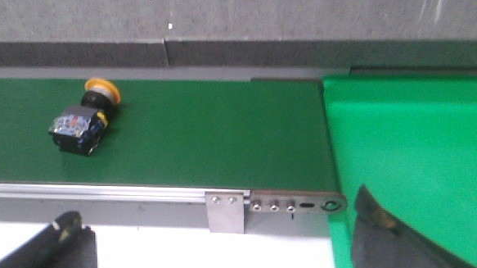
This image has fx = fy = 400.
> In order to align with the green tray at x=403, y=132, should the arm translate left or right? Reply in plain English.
Measured against the claw, the green tray at x=403, y=132 lies right.
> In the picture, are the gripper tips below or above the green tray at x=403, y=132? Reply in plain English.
The gripper tips appear below the green tray at x=403, y=132 in the picture.
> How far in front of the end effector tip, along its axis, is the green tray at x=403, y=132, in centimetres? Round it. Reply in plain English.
The approach-axis offset between the TCP and the green tray at x=403, y=132 is 34 cm.
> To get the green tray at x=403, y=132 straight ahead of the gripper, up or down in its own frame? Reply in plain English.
For pointing at the green tray at x=403, y=132, the required vertical shift in the gripper frame is down.
